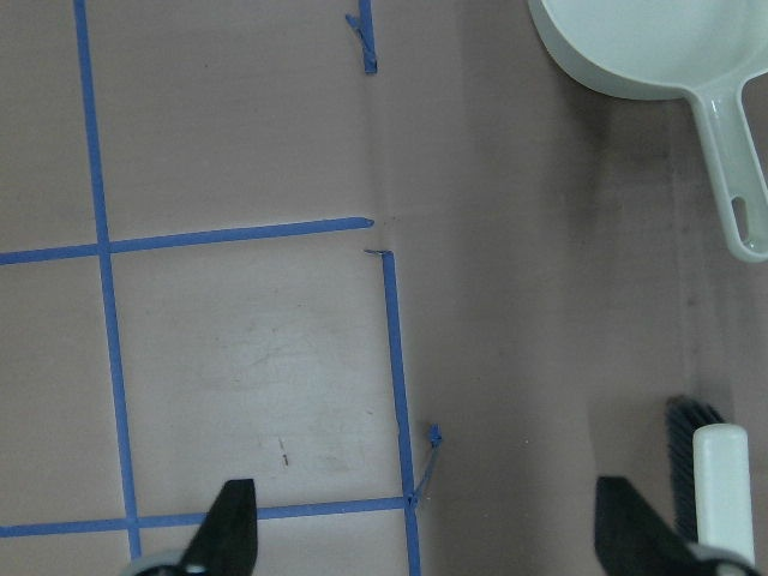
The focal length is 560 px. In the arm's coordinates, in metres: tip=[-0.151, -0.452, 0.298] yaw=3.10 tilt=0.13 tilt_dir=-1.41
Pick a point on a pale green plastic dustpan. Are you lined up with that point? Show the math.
Pale green plastic dustpan: at (694, 51)
Going straight down, the gripper lands at: (415, 364)
Offset right in the image ≈ 0.231 m
Offset up in the image ≈ 0.251 m
Image right, in the arm's axes = (cos(yaw), sin(yaw)) = (cos(3.10), sin(3.10)) = (-0.999, 0.042)
Image up, in the arm's axes = (-sin(yaw), cos(yaw)) = (-0.042, -0.999)
Move = offset right * image right + offset up * image up = 0.231 * (-0.999, 0.042) + 0.251 * (-0.042, -0.999) = (-0.241, -0.241) m
Target = tip + move = (-0.151, -0.452) + (-0.241, -0.241) = (-0.392, -0.693) m
Length of the move = sqrt((-0.241)^2 + (-0.241)^2) = 0.341 m
Lined up (within 0.02 m)? 0.341 >= 0.02, so no
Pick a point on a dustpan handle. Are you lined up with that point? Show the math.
Dustpan handle: at (737, 179)
Going straight down, the gripper lands at: (415, 364)
Offset right in the image ≈ 0.220 m
Offset up in the image ≈ 0.131 m
Image right, in the arm's axes = (cos(yaw), sin(yaw)) = (cos(3.10), sin(3.10)) = (-0.999, 0.042)
Image up, in the arm's axes = (-sin(yaw), cos(yaw)) = (-0.042, -0.999)
Move = offset right * image right + offset up * image up = 0.220 * (-0.999, 0.042) + 0.131 * (-0.042, -0.999) = (-0.225, -0.122) m
Target = tip + move = (-0.151, -0.452) + (-0.225, -0.122) = (-0.376, -0.574) m
Length of the move = sqrt((-0.225)^2 + (-0.122)^2) = 0.256 m
Lined up (within 0.02 m)? 0.256 >= 0.02, so no
